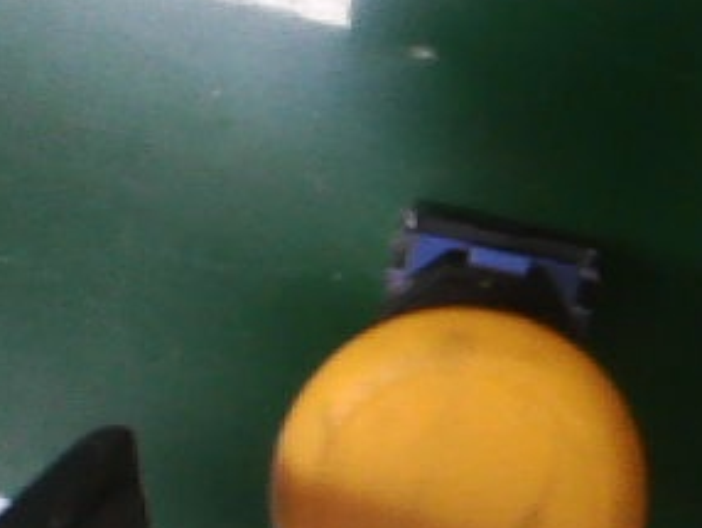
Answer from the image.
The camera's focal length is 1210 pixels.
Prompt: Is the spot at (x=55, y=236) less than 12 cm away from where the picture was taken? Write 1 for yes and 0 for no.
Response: 0

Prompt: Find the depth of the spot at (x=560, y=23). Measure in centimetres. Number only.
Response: 18

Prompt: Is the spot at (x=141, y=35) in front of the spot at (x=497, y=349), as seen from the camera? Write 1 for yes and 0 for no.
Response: 0

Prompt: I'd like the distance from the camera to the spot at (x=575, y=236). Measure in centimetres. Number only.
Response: 19

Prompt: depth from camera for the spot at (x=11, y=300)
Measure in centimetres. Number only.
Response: 20

